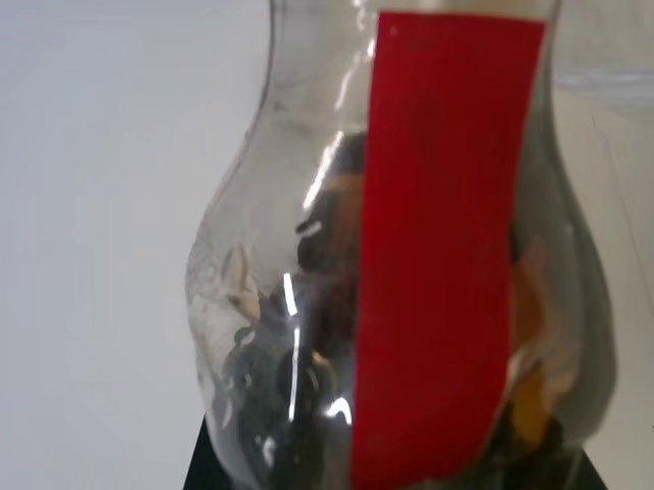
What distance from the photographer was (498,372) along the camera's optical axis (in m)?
0.095

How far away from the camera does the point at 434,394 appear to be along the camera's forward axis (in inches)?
2.51

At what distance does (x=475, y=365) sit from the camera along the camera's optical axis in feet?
0.304

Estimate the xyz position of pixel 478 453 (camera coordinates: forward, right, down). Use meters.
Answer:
(0.053, 0.020, 0.027)

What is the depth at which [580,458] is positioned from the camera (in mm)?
62

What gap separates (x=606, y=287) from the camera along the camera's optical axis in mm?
202

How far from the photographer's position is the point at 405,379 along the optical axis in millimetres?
66

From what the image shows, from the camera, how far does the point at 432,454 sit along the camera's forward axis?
0.179ft

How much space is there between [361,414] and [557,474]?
0.093ft

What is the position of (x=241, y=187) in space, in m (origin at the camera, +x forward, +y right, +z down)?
(0.213, -0.046, -0.032)

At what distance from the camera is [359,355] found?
0.072m
